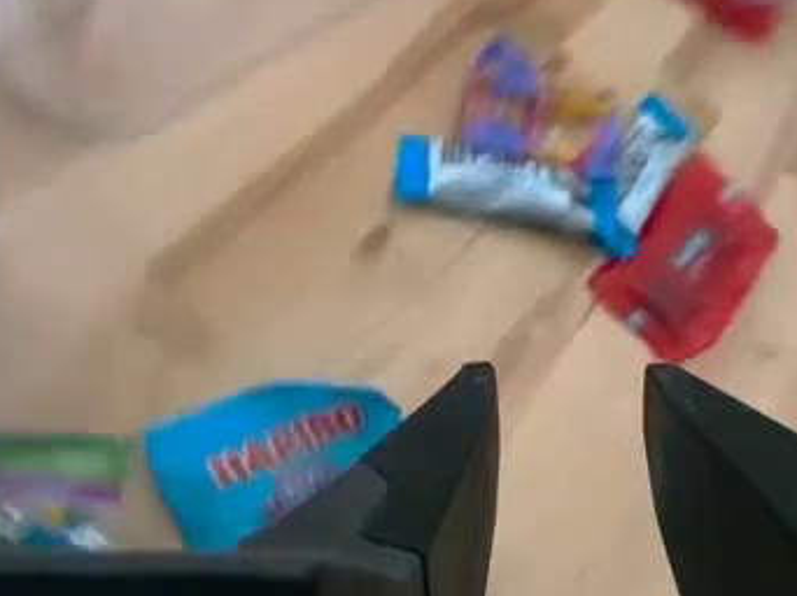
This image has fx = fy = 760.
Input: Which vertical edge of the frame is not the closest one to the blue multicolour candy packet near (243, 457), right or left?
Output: right
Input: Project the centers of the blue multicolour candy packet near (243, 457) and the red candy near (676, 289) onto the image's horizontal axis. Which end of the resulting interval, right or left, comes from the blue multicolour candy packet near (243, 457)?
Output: left
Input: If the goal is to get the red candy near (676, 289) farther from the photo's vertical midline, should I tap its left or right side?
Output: left
